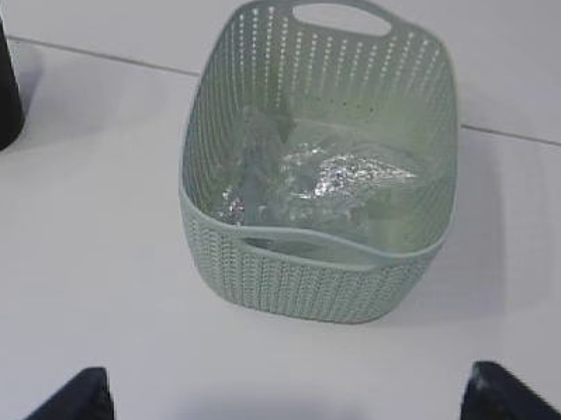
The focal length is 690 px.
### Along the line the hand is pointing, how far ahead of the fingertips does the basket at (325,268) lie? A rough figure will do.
It's 0.22 meters.

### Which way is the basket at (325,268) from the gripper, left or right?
Right.

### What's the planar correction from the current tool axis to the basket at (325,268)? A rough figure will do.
Shift 0.02 meters right and 0.09 meters down.

